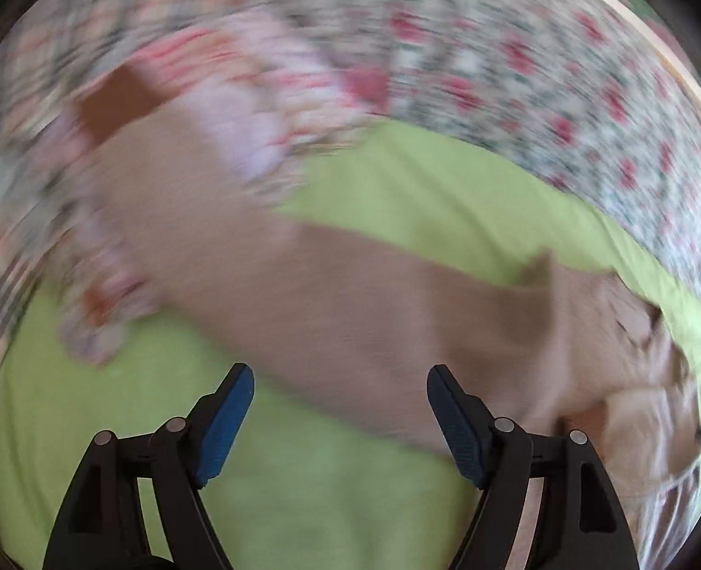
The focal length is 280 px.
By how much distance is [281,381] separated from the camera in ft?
0.518

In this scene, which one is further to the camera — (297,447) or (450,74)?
(450,74)

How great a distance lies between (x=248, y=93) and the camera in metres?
0.224

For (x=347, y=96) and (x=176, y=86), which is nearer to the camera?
(x=176, y=86)

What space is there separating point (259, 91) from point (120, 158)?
157 mm

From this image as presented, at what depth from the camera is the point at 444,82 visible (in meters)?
0.276

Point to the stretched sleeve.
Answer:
(323, 305)

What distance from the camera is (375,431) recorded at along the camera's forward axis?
5.81 inches

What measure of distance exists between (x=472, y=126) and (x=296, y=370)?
0.354 m

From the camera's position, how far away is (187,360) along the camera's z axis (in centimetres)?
15.8

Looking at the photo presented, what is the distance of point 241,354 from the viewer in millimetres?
162

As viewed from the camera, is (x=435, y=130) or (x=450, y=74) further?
(x=435, y=130)

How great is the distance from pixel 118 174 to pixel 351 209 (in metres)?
0.214

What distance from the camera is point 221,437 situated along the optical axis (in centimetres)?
7.1

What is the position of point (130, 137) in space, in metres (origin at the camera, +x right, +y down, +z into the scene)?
(-0.178, -0.124, 0.154)

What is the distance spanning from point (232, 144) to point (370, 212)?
15.0 centimetres

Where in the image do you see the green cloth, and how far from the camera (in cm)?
[300, 497], 11.8 cm

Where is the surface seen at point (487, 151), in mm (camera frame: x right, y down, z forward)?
(186, -180, 315)

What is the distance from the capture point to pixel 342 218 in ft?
0.850
